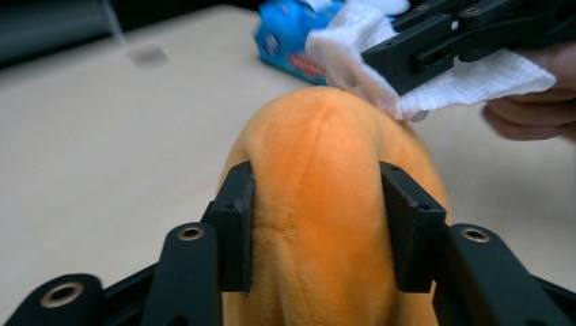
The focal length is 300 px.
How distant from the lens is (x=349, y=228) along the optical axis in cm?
8.1

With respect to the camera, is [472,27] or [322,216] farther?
[472,27]

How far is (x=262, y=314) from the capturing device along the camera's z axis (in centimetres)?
7.8

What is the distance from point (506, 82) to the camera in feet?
0.379

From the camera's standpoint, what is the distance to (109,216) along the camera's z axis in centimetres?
21.8

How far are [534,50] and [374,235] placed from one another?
117mm

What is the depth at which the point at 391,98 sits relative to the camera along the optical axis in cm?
12.3

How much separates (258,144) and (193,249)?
0.044m

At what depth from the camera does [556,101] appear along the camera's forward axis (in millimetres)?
161

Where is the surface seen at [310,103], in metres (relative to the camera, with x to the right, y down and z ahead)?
(0.007, -0.020, 0.098)

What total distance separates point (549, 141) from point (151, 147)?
385 mm

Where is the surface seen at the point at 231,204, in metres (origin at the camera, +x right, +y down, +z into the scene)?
(-0.014, 0.011, 0.076)

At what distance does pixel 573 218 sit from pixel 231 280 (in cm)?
27.1

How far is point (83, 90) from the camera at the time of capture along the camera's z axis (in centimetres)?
35.5

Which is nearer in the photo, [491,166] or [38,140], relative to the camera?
[491,166]

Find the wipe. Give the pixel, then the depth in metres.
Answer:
(360, 41), 0.117 metres

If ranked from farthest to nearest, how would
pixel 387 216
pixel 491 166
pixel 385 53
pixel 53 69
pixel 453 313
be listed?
pixel 53 69 > pixel 491 166 > pixel 385 53 > pixel 387 216 > pixel 453 313

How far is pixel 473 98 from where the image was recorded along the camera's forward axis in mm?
115

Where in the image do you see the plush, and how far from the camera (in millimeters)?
[326,204], 81 millimeters
